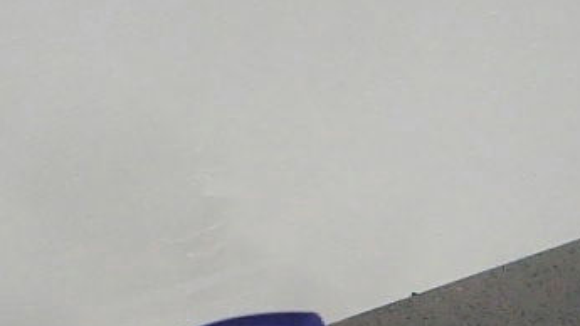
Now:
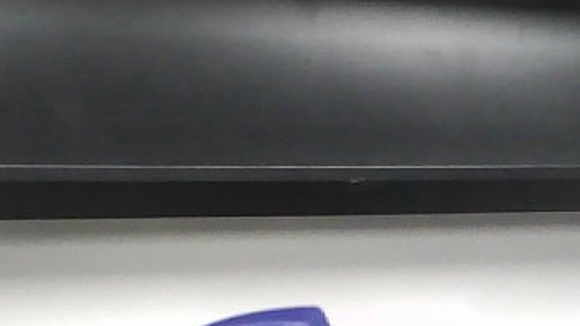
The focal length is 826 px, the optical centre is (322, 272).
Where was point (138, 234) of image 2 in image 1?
out of view
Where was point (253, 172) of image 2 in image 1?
out of view
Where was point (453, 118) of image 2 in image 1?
out of view
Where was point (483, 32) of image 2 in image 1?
out of view
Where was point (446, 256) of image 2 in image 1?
out of view
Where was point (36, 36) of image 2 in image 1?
out of view
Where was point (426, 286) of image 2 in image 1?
out of view
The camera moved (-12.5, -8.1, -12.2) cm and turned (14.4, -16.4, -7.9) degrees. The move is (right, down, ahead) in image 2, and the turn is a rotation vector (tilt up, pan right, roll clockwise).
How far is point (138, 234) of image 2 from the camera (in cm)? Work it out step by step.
Match in image 1: out of view, so can't triangulate
Depth by eye ~ 39.3 cm
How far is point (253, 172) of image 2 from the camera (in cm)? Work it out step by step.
Match in image 1: out of view, so can't triangulate
Depth by eye ~ 33.0 cm
